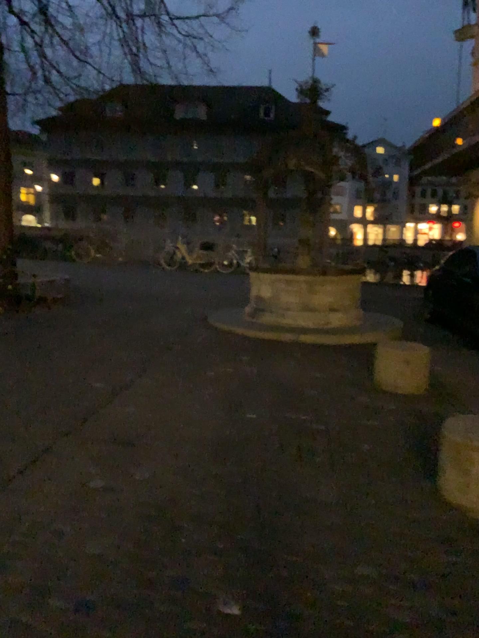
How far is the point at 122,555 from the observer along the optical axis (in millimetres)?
2188

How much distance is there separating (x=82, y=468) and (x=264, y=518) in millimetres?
1094

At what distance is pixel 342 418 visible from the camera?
13.4ft

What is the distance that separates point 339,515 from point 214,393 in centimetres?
208

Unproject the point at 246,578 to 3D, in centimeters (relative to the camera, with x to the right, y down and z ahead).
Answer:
(3, 104, 208)

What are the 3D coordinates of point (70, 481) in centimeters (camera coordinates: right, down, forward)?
(-89, 90, 283)

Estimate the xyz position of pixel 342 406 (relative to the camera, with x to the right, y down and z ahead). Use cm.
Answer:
(85, 77, 438)

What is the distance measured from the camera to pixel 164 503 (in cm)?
263

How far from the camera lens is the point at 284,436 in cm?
366

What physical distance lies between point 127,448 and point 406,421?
2.12m

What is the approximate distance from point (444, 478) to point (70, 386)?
9.94 ft

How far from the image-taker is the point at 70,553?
219 cm

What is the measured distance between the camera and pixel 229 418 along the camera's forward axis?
3963 mm

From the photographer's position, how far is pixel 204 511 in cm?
259

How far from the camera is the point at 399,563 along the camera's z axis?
2.23m

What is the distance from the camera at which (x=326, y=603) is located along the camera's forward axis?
1963mm

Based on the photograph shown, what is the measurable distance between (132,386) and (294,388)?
4.71 ft
